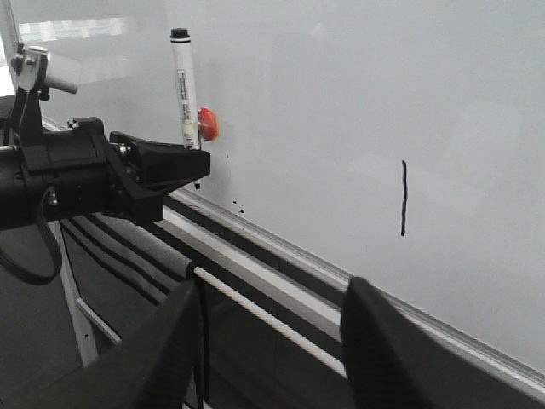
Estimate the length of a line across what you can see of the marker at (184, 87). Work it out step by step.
Physical size ≈ 9.4 cm
Edges: (179, 28), (191, 148)
Apparent size = sqrt((191 - 179)^2 + (148 - 28)^2) = 121 px
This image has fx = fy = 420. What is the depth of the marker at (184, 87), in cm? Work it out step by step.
Distance = focal length * physical size / apparent size = 420 * 9.4 / 121 = 32.6 cm
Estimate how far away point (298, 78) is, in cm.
31.6
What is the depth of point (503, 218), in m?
0.25
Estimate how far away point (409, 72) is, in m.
0.26
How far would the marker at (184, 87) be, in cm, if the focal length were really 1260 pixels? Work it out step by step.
Distance = focal length * physical size / apparent size = 1260 * 9.4 / 121 = 97.9 cm
